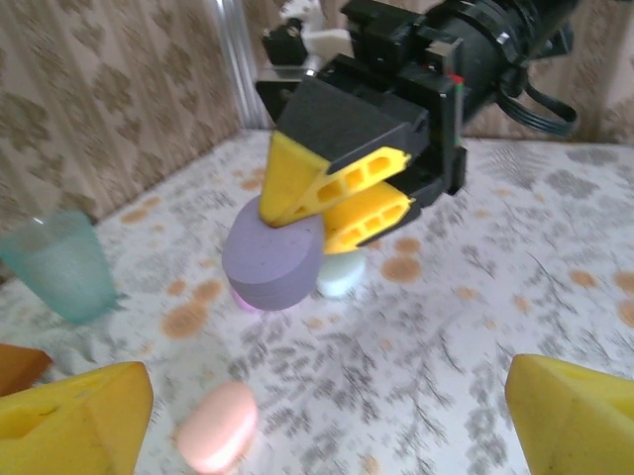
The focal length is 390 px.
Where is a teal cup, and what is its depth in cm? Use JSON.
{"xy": [53, 252], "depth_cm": 33.5}
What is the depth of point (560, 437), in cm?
7.4
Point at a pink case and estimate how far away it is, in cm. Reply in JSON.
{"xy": [214, 437], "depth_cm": 24.7}
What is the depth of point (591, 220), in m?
0.413
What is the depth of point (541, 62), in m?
0.573
